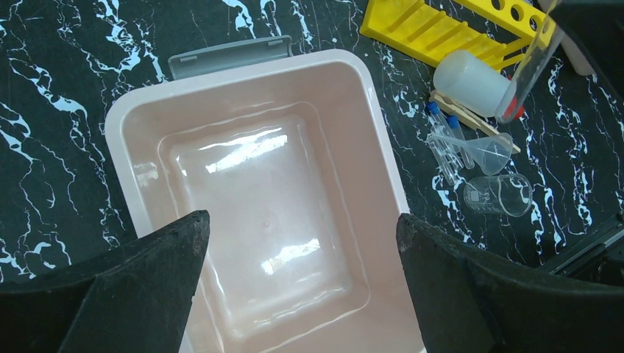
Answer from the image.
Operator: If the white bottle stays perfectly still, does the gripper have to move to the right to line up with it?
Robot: yep
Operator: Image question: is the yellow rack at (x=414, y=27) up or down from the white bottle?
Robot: up
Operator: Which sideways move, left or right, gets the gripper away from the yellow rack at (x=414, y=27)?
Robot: left
